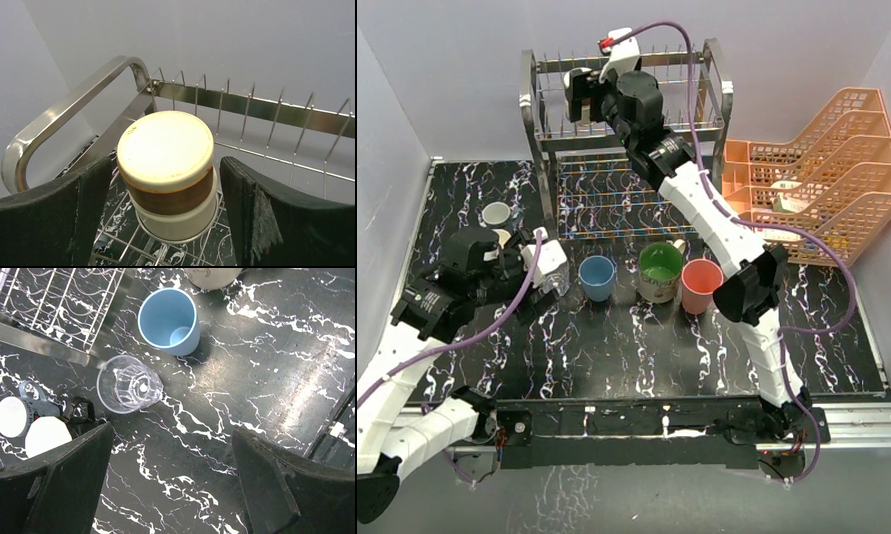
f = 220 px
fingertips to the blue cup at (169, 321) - 25 centimetres.
